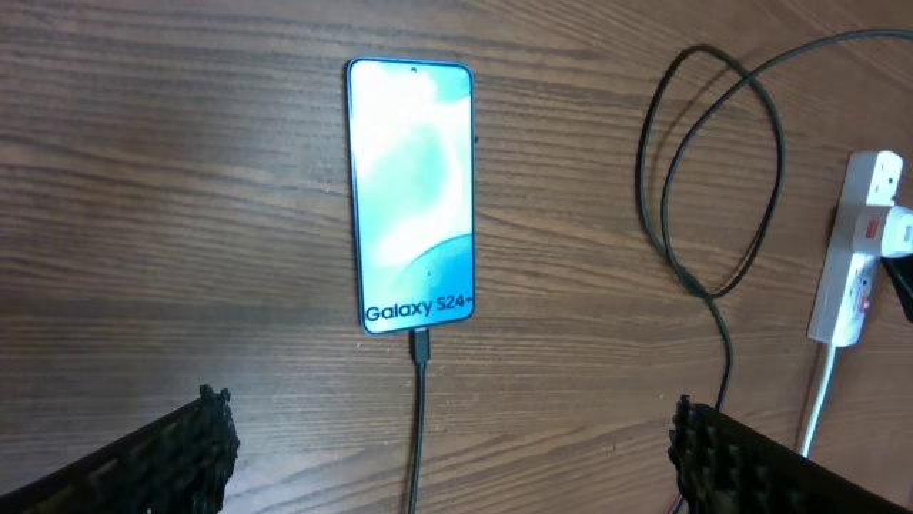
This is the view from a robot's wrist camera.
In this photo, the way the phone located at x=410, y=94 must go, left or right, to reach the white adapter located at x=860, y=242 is right.
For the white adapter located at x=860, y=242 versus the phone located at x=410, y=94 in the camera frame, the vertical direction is down.
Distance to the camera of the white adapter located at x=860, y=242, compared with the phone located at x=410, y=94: farther.
